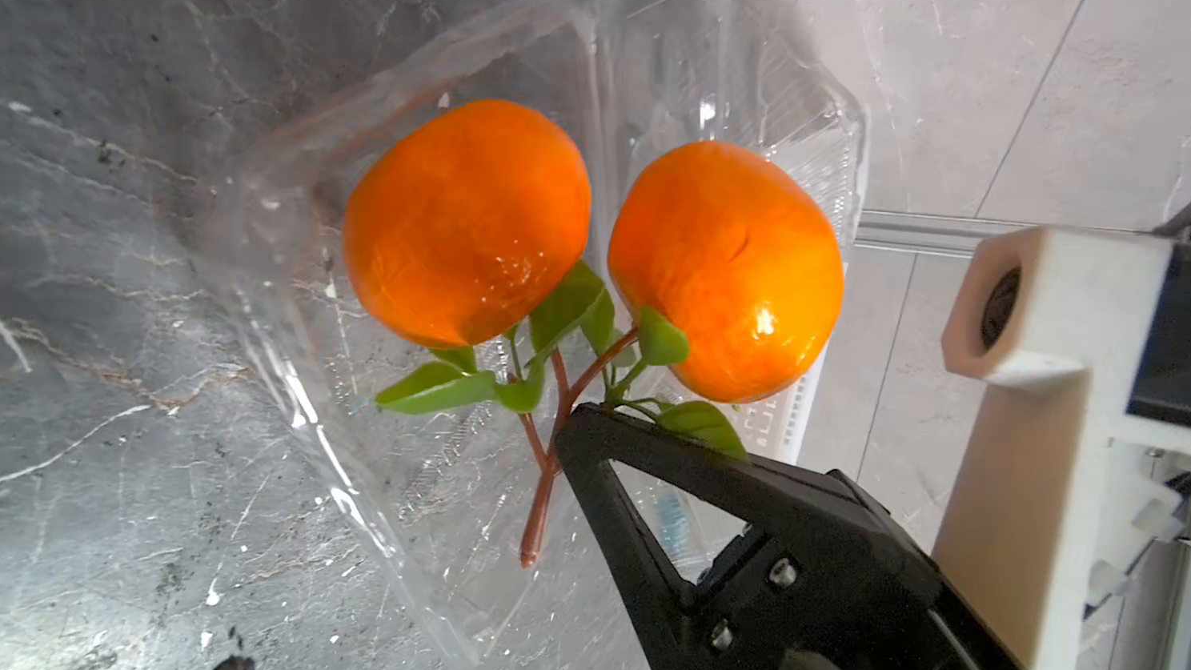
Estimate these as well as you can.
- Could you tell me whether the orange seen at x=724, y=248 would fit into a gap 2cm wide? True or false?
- false
